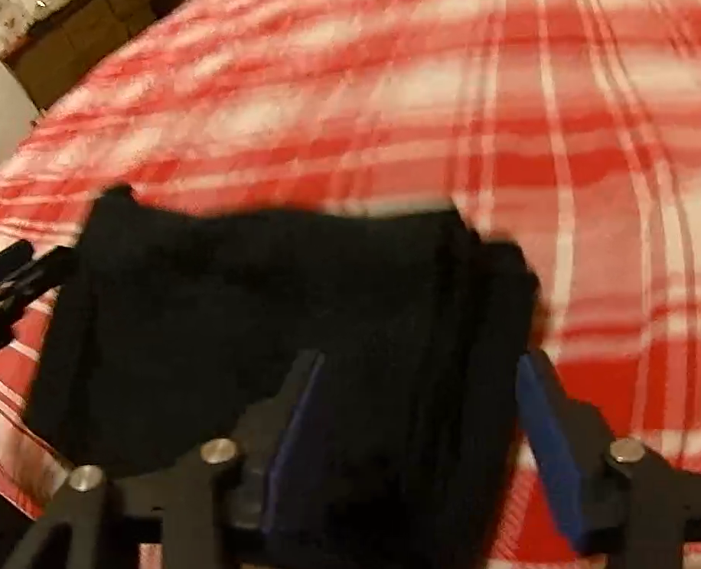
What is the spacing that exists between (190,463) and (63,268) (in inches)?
8.55

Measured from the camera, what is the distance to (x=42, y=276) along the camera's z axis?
0.219m

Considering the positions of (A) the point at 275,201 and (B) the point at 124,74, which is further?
(B) the point at 124,74

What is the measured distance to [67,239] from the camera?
0.381 metres

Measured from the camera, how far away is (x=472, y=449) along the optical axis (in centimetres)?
13.8

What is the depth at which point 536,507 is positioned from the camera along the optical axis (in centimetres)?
13.0

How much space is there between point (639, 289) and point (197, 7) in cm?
102.9

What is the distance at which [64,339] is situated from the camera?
255mm

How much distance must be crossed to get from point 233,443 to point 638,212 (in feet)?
0.582

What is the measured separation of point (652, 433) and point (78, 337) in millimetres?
287

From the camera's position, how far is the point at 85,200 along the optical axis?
1.357ft

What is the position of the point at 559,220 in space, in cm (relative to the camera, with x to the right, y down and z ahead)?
(9.3, -2.8, 19.4)

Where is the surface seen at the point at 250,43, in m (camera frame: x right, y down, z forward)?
(-0.135, -0.298, 0.530)

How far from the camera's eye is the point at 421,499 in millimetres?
129

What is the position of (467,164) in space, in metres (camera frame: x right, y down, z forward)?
(0.061, -0.064, 0.238)

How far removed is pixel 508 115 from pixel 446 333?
16.9cm

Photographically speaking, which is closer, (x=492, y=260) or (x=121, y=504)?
(x=121, y=504)

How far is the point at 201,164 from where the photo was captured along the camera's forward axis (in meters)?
0.362

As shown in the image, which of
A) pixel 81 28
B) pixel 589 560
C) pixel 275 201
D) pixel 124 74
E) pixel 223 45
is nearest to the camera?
pixel 589 560

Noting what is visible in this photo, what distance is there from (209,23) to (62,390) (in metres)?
0.707

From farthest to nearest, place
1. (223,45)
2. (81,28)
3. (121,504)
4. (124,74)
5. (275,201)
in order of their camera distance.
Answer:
(81,28)
(124,74)
(223,45)
(275,201)
(121,504)

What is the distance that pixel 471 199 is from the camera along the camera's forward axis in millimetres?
222

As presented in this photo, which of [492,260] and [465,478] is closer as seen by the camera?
[465,478]
